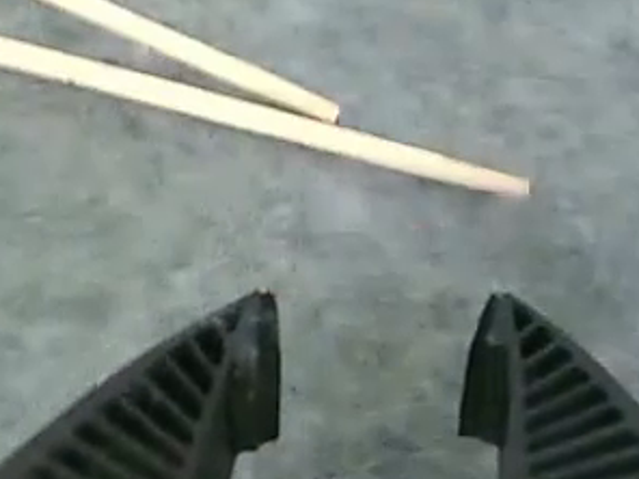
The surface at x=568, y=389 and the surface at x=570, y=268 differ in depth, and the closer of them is the surface at x=568, y=389.
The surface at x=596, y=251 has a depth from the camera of two hundred eleven millimetres.
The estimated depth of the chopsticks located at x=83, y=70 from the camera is two hundred three millimetres.
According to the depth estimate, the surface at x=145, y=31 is two hundred ten millimetres from the camera.
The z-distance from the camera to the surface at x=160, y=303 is one hundred ninety-one millimetres.
